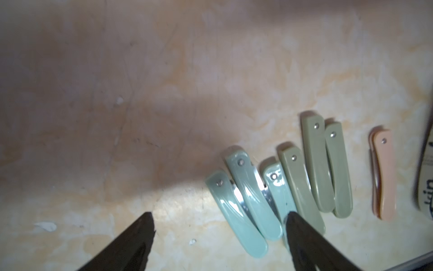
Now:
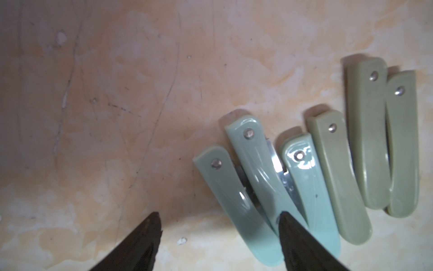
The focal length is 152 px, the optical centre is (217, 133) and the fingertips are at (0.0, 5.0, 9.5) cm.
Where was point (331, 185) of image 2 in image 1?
[296, 196]
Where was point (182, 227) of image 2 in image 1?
[193, 230]
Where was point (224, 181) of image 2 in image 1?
[225, 195]
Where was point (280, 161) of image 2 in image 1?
[262, 180]
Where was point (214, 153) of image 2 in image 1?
[218, 175]
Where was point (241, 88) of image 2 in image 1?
[235, 131]
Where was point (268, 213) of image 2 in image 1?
[255, 218]
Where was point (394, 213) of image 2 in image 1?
[339, 214]
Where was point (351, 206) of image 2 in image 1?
[309, 211]
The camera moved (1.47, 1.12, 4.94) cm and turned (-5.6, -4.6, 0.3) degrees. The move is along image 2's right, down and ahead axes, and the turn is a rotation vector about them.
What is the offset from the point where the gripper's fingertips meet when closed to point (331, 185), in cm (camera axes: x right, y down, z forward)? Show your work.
Match in image 1: (296, 196)
Lens distortion: small
Without the rotation = (296, 196) rotated by (5.6, 4.6, -0.3) degrees = (309, 181)
Disparity in x = 309 - 331 = -22 px
Pixels from centre = 309 - 217 = 92 px
Depth = (focal length * move right - pixels from centre * move ahead) / disparity = (152 * 1.47 - 92 * 4.94) / (-22) = (223.44 - 454.48) / (-22) = -231.04 / (-22) = 10.5 cm
Right of the camera: about 7.9 cm
Down from the camera: about 3.3 cm
Offset = (right, down, depth) - fingertips = (7.9, 3.3, 10.5) - (0.0, 5.0, 9.5) = (7.9, -1.7, 1.0) cm
If I closed now, would that point be between the fingertips? no
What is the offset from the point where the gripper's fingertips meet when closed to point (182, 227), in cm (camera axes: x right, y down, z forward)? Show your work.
Match in image 1: (193, 230)
Lens distortion: small
Without the rotation = (193, 230) rotated by (5.6, 4.6, -0.3) degrees = (207, 210)
Disparity in x = 207 - 182 = 25 px
Pixels from centre = 207 - 217 = -10 px
Depth = (focal length * move right - pixels from centre * move ahead) / disparity = (152 * 1.47 - (-10) * 4.94) / 25 = (223.44 - (-49.4)) / 25 = 272.84 / 25 = 10.9 cm
Right of the camera: about -2.5 cm
Down from the camera: about 6.3 cm
Offset = (right, down, depth) - fingertips = (-2.5, 6.3, 10.9) - (0.0, 5.0, 9.5) = (-2.5, 1.3, 1.4) cm
If I closed now, would that point be between the fingertips? maybe
